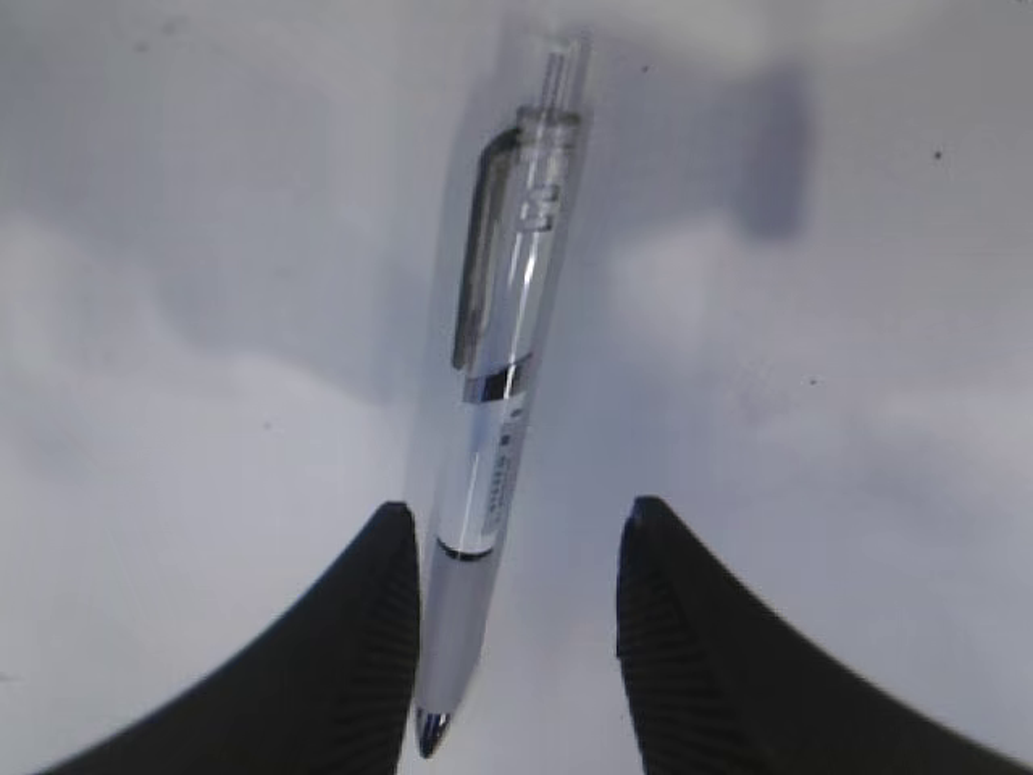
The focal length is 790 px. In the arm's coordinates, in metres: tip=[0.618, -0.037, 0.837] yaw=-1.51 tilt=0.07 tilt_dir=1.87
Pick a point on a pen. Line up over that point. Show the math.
Pen: pixel (510, 270)
Going straight down, the gripper lands at: (519, 425)
Error right in the image ≈ -0.002 m
Error up in the image ≈ 0.029 m
Image right, in the arm's axes = (cos(yaw), sin(yaw)) = (cos(-1.51), sin(-1.51)) = (0.061, -0.998)
Image up, in the arm's axes = (-sin(yaw), cos(yaw)) = (0.998, 0.061)
Move = error right × image right + error up × image up = -0.002 × (0.061, -0.998) + 0.029 × (0.998, 0.061) = (0.029, 0.004) m
Goal = tip + move = (0.618, -0.037) + (0.029, 0.004) = (0.647, -0.033) m
Length of the move = √(0.029² + 0.004²) = 0.029 m
Lined up before the move (within 0.02 m)? 0.029 ≥ 0.02, so no
